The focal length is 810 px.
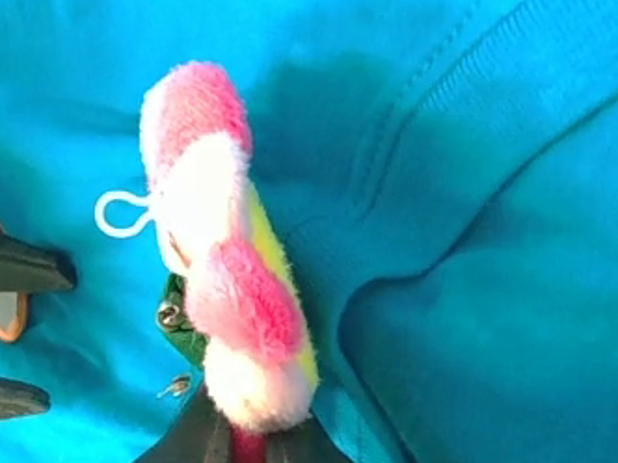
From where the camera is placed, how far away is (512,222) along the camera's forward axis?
11.7 centimetres

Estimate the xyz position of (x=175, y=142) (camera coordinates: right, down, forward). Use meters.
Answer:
(-0.019, -0.012, 0.114)

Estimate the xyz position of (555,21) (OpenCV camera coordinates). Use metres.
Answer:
(0.031, -0.026, 0.106)

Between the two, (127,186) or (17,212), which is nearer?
(127,186)

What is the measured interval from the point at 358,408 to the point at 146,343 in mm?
72

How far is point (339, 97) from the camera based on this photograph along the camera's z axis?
135mm

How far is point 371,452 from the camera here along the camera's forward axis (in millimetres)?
147

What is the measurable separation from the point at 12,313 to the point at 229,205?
16.7 centimetres

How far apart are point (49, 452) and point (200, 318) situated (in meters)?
0.20

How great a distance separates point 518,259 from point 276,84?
53mm

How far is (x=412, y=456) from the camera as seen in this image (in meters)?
0.14

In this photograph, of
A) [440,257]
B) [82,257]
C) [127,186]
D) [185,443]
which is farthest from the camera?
[82,257]

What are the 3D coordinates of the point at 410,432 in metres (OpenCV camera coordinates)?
(0.017, 0.035, 0.138)

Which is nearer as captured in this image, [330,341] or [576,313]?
[576,313]

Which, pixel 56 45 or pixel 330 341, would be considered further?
pixel 56 45

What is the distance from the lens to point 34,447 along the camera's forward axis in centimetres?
27.9

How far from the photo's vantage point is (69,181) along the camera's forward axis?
0.670ft

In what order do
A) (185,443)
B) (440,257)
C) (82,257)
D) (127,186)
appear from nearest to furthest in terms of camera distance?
1. (185,443)
2. (440,257)
3. (127,186)
4. (82,257)

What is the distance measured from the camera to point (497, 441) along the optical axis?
12.6 centimetres

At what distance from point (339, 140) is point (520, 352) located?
4.6 centimetres

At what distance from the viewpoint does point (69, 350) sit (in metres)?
0.23

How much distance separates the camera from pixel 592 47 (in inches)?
4.07
